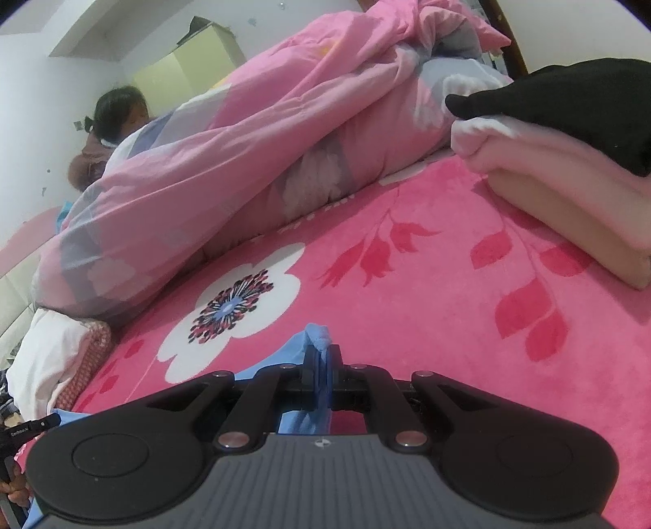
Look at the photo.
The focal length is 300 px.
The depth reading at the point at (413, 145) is 47.7 cm.
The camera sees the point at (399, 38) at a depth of 43.4 cm.
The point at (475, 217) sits 29.6 cm from the camera.
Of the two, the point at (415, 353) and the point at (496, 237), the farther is the point at (496, 237).
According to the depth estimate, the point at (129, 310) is 54.0 cm from the camera.
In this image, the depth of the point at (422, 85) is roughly 44.1 cm.
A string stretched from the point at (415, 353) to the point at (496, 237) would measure 14.8 cm.
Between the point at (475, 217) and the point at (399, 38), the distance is 41.8 cm.
